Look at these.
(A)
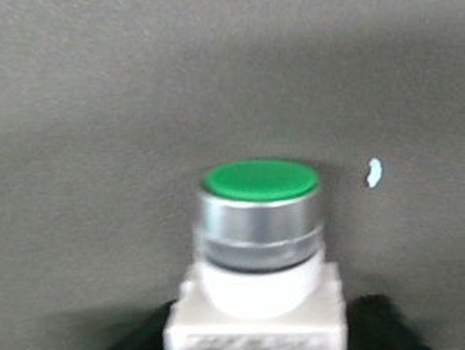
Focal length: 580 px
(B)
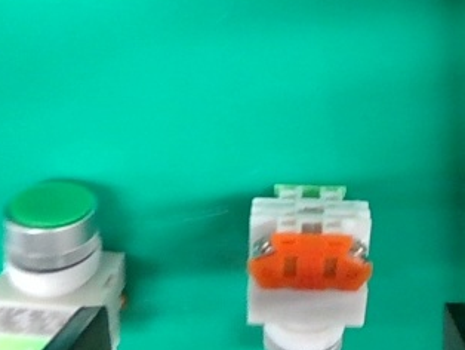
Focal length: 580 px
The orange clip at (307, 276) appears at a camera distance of eighteen centimetres.
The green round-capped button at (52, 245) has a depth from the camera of nineteen centimetres.
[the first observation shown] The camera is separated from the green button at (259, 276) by twelve centimetres.
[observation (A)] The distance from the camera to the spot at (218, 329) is twelve centimetres.
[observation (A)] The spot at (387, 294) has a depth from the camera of fifteen centimetres.
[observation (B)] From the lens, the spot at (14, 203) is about twenty centimetres away.
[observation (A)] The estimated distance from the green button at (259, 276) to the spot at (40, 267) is six centimetres.
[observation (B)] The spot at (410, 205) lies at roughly nineteen centimetres from the camera.
